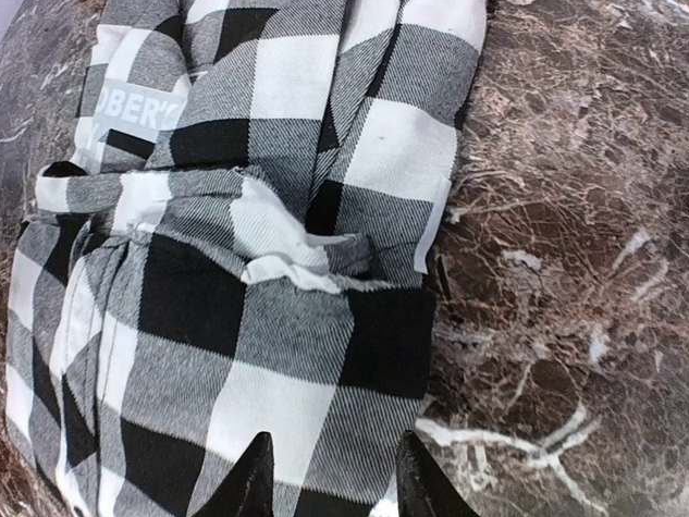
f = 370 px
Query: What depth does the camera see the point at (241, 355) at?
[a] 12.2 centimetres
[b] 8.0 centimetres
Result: [a] 12.2 centimetres
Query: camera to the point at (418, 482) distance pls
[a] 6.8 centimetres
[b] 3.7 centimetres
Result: [a] 6.8 centimetres
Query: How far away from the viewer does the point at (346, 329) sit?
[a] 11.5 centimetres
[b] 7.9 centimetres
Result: [a] 11.5 centimetres
